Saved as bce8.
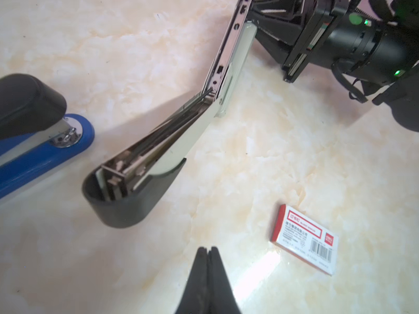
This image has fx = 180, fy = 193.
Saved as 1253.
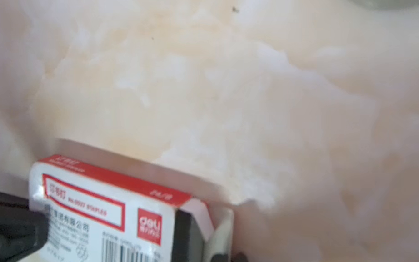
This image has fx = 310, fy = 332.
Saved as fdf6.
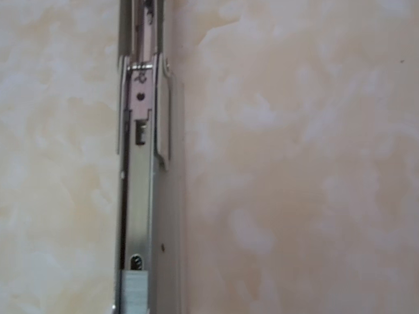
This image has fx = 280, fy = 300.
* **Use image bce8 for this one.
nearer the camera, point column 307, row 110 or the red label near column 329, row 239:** The red label near column 329, row 239
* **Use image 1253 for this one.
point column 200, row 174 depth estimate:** 10.5 centimeters
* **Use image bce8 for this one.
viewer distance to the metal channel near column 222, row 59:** 19.2 centimeters
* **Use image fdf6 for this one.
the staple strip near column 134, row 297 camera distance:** 11.0 centimeters
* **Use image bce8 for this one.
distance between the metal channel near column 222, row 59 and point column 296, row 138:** 13.5 centimeters
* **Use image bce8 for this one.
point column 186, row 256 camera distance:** 16.0 centimeters
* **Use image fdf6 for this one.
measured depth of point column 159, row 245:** 12.6 centimeters
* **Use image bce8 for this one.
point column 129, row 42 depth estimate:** 21.3 centimeters
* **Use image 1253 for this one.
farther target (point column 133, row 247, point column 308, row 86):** Point column 133, row 247
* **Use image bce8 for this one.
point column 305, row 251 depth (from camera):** 18.1 centimeters
